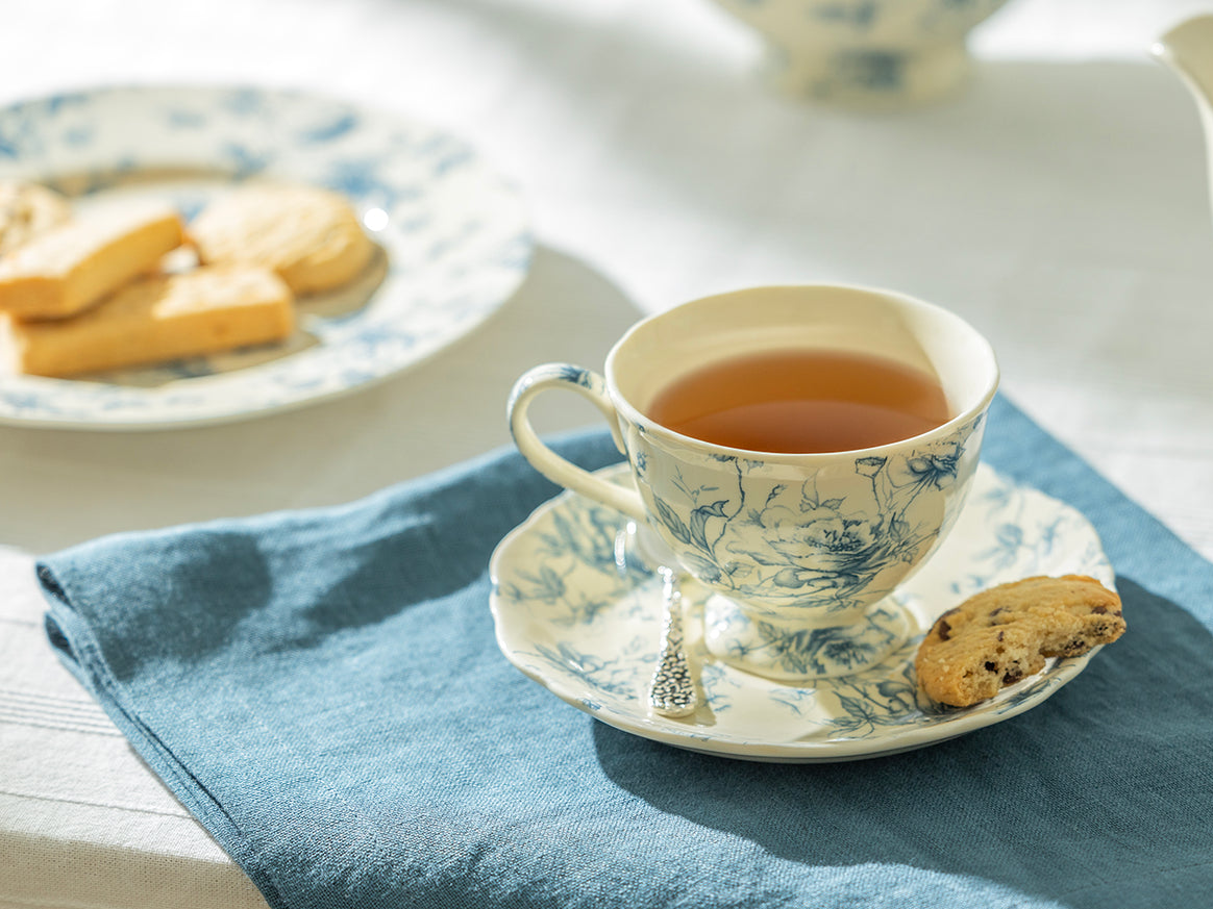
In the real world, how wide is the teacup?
About 0.094 meters.
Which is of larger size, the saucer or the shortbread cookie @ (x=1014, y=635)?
The saucer.
